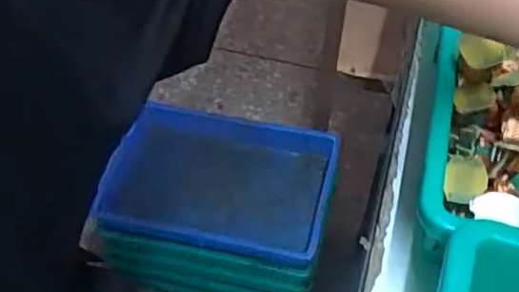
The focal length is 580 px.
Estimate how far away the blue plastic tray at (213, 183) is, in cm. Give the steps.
Edges: (111, 159), (327, 204)
Real size ~ 37.7 cm
Size in the image = sqrt((327 - 111)**2 + (204 - 159)**2) = 221 px
Depth = focal length * real size / size in the image = 580 * 37.7 / 221 = 98.9 cm
